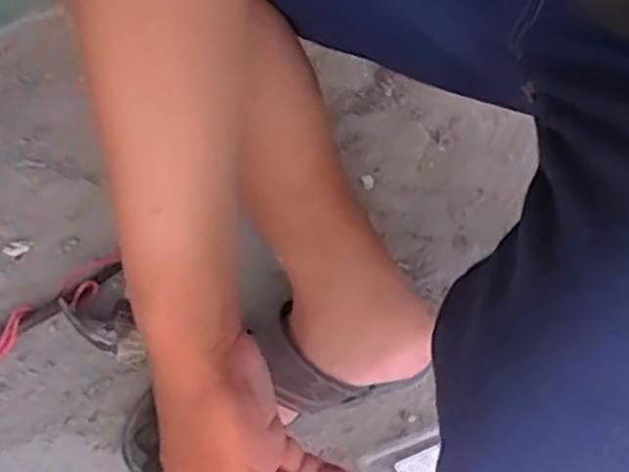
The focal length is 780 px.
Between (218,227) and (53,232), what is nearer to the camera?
(218,227)

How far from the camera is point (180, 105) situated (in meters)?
0.356

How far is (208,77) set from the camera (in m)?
0.362

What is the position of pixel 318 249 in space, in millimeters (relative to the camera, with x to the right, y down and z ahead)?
(1, 9, 542)

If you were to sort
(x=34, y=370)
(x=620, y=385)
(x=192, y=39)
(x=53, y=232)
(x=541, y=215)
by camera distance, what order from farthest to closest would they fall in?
(x=53, y=232)
(x=34, y=370)
(x=192, y=39)
(x=541, y=215)
(x=620, y=385)

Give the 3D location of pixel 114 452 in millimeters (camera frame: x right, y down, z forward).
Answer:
(-158, 171, 603)

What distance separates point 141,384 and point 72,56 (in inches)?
18.47

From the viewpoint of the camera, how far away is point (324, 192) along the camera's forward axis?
0.525 m

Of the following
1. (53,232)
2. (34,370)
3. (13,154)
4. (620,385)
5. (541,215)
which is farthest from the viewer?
(13,154)

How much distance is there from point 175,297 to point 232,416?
0.061m

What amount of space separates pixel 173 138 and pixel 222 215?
4.5cm

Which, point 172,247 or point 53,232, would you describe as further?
point 53,232

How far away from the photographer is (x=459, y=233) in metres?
0.749

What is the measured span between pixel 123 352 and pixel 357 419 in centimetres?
20.5

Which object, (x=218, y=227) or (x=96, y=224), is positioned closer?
(x=218, y=227)

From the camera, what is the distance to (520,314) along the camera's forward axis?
230 mm

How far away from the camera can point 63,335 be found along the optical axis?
0.686m

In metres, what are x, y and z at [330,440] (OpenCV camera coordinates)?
(0.011, 0.159, 0.607)

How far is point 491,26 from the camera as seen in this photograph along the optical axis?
0.431 meters

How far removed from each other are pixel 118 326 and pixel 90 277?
7.8 cm

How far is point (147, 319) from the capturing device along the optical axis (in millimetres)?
356

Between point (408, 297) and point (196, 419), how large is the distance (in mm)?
265

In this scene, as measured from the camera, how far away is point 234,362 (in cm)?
37.6
